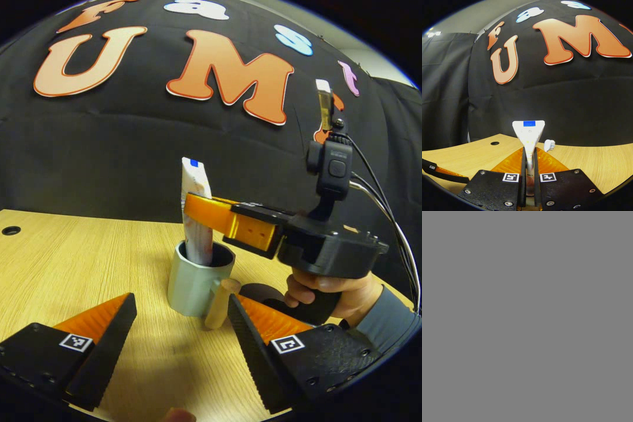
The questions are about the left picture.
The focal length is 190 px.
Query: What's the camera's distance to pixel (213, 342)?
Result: 7.3 inches
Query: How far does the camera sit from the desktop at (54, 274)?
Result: 8.2 inches
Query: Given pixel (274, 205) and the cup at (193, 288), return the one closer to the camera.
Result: the cup at (193, 288)
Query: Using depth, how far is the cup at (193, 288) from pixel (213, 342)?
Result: 3.7 inches
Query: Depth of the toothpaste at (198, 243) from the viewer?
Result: 8.1 inches
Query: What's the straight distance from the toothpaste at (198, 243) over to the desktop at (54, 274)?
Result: 9.8 inches
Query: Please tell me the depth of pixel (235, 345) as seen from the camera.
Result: 7.2 inches
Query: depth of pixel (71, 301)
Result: 7.0 inches
